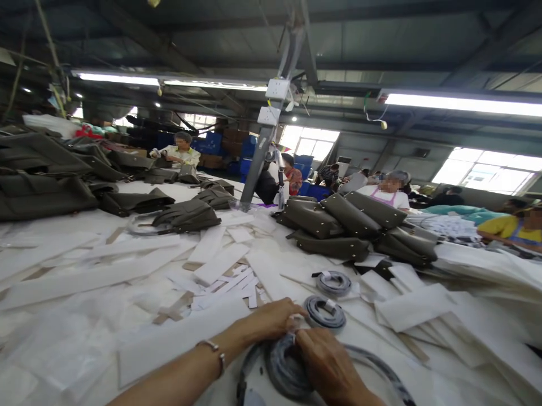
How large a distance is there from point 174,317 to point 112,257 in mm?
307

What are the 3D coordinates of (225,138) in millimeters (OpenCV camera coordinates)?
(-1953, -3674, 7218)

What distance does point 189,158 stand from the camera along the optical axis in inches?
89.12

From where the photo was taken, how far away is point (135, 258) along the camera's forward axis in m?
0.529

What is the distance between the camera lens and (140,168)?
1340mm

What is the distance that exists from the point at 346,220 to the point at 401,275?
28.7 cm

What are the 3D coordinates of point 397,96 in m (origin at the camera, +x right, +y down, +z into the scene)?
(0.739, -0.825, 0.968)

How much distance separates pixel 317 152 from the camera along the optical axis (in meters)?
7.490

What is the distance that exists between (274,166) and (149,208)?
2.353ft

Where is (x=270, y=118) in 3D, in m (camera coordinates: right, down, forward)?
(0.000, -0.494, 0.733)

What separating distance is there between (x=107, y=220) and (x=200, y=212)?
391mm

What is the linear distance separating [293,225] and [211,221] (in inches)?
15.21

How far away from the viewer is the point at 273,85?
681 millimetres

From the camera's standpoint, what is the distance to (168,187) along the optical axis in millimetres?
1364

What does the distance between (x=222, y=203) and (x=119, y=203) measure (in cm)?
50.5

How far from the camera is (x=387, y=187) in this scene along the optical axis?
1773 millimetres

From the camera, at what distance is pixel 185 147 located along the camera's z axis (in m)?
2.181

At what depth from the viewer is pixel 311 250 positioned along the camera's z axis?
2.376ft
